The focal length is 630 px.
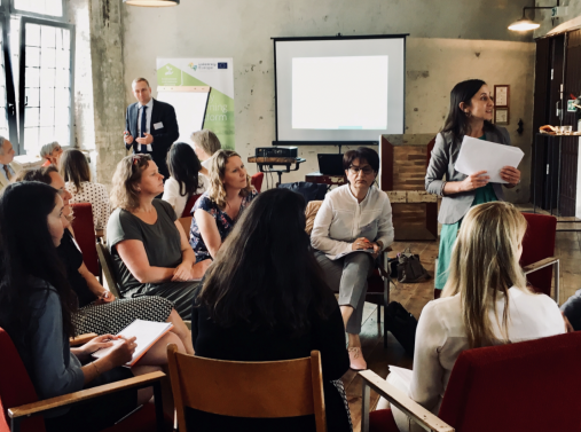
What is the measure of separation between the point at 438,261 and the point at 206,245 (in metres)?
1.28

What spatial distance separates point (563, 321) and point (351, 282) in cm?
170

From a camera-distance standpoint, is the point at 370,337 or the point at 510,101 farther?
the point at 510,101

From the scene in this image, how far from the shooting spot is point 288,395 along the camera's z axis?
5.52 ft

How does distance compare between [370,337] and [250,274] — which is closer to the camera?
[250,274]

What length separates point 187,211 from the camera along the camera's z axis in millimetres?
4322

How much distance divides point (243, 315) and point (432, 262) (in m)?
4.36

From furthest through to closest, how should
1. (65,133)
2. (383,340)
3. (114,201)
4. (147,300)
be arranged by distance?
(65,133) → (383,340) → (114,201) → (147,300)

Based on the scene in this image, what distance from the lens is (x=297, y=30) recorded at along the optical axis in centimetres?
918

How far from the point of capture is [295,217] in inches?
75.4

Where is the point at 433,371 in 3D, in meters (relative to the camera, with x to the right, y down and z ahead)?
(0.41, 0.44, 1.79)

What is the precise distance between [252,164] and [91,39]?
2.92 meters

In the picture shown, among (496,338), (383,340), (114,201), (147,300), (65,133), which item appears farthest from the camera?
(65,133)

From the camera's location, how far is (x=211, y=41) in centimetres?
932

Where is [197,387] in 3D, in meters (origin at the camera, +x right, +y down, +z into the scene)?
(-0.25, 0.47, 1.73)

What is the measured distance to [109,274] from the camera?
3214 mm

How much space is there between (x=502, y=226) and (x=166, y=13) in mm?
8401

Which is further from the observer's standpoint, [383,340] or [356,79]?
[356,79]

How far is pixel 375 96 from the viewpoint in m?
8.96

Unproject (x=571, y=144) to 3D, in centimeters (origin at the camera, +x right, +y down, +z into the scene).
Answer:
(353, -89, 785)

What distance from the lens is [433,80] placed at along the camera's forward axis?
29.8 ft

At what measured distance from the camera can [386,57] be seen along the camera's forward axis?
882cm

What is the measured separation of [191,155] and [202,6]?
18.7 feet
